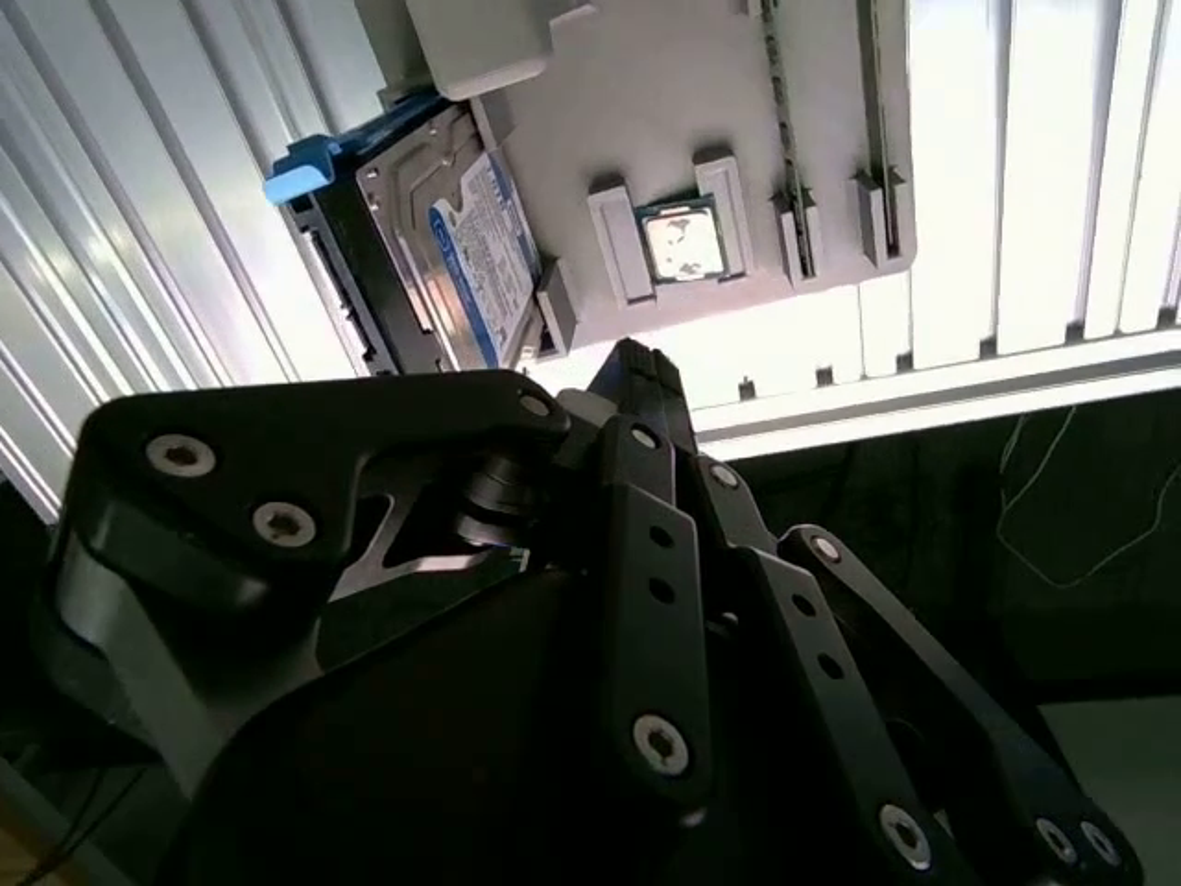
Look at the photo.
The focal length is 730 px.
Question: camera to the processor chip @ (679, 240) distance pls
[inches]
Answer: Estimated at 12.8 inches.

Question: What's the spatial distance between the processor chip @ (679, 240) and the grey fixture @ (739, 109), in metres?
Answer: Around 0.058 metres.

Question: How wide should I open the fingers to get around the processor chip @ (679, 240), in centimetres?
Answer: The processor chip @ (679, 240): about 3.4 centimetres.

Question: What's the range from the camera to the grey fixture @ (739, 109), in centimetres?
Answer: Maybe 30.2 centimetres.

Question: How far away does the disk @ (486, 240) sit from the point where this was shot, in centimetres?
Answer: 26.7 centimetres, roughly.

